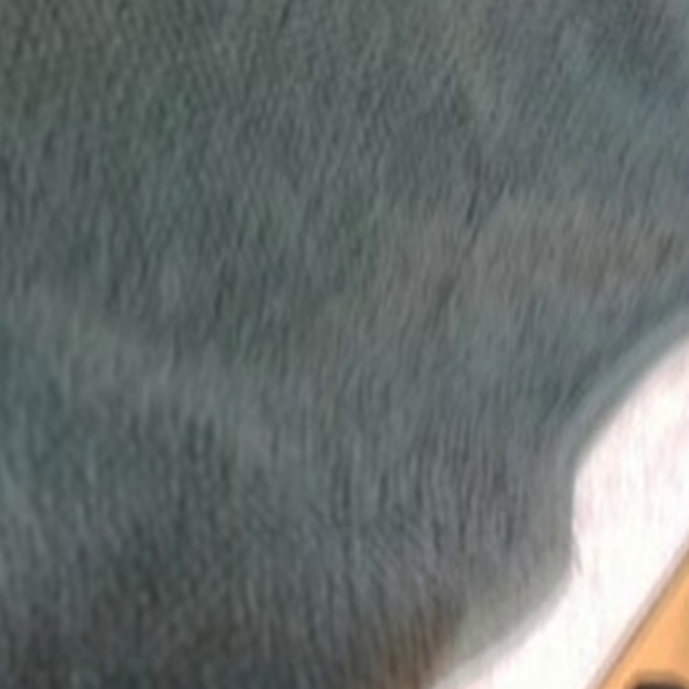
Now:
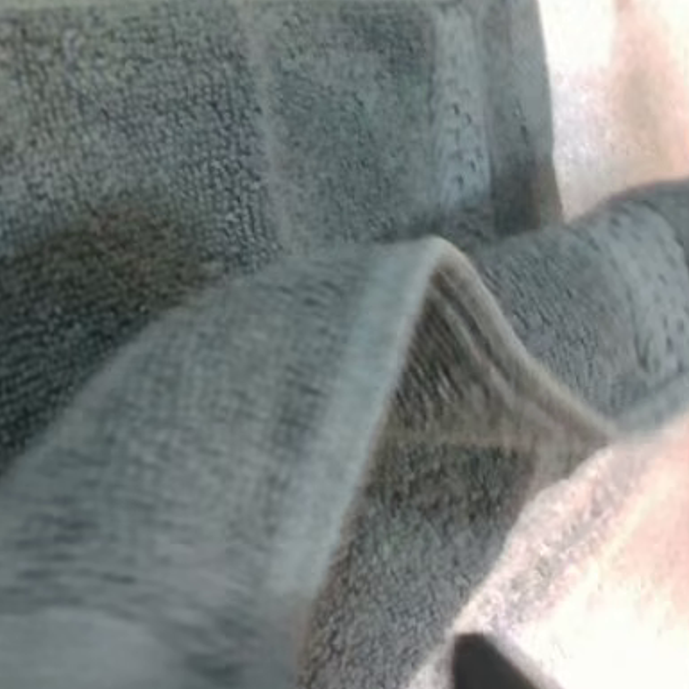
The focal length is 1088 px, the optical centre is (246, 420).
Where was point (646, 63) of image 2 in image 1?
out of view
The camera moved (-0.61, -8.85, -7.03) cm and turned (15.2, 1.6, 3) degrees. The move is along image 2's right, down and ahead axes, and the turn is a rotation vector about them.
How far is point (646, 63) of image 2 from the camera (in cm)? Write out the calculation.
Same point in image 1: out of view, so can't triangulate
Depth ≈ 39.4 cm
